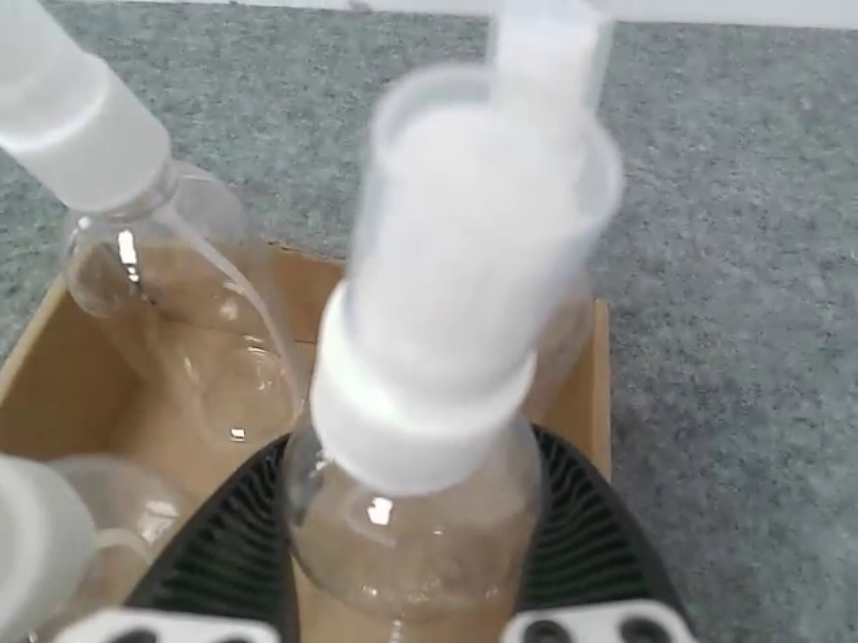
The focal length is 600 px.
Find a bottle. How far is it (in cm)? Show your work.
Location: (165, 255)
Edge pixels: (68, 284), (199, 170)
Apparent span = sqrt((199 - 68)^2 + (284 - 170)^2) = 174 px
Real span: about 3.9 cm
Depth = focal length * real span / apparent span = 600 * 3.9 / 174 = 13.4 cm
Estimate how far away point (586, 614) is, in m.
0.077
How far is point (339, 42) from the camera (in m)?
0.358
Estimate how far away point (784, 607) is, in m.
0.185
